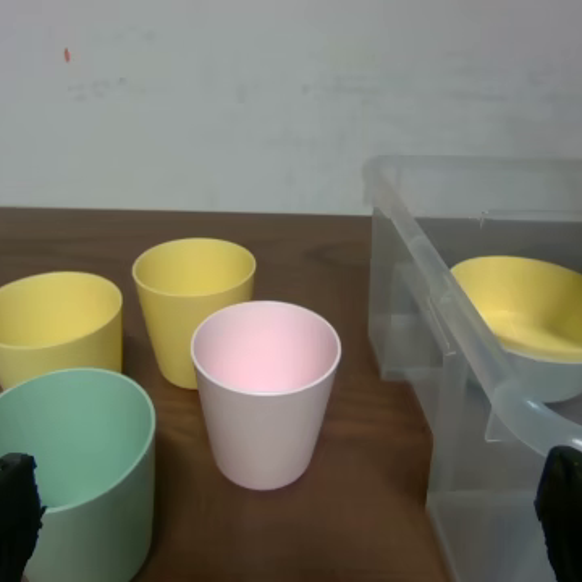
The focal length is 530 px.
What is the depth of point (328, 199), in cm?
59.1
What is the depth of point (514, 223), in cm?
38.6
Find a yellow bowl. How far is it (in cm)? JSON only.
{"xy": [556, 317], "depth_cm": 37.6}
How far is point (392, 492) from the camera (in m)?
0.289
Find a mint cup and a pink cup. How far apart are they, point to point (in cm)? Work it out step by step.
Mint cup: pixel (75, 419), depth ≈ 25.3 cm
Pink cup: pixel (265, 341), depth ≈ 30.4 cm
Offset in the image plane ≈ 9.7 cm
Depth offset = 30.4 − 25.3 = 5.1 cm
Straight-line distance = √(offset in the image plane² + depth offset²) = √(9.7² + 5.1²) = 11.0 cm
